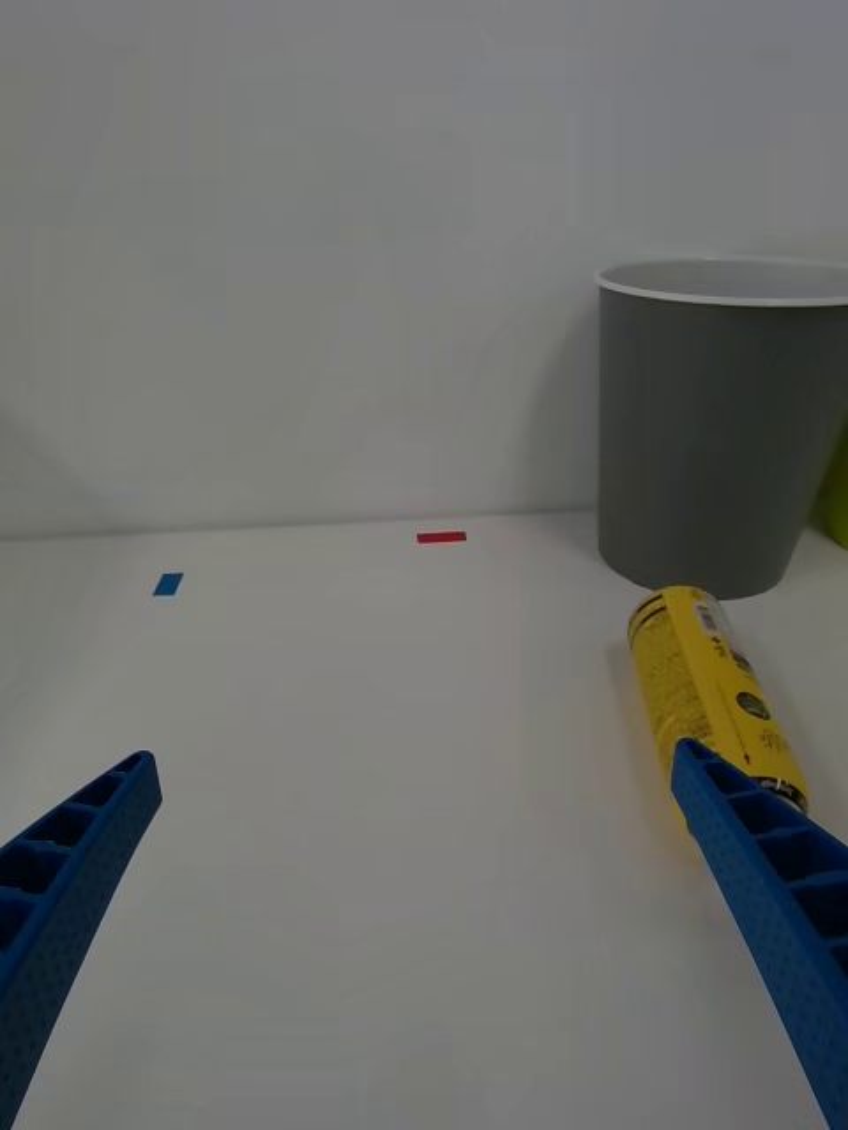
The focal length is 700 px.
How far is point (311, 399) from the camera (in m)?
0.631
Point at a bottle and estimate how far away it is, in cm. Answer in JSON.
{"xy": [718, 687], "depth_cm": 36.3}
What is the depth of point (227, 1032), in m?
0.286
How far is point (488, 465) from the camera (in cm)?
67.1
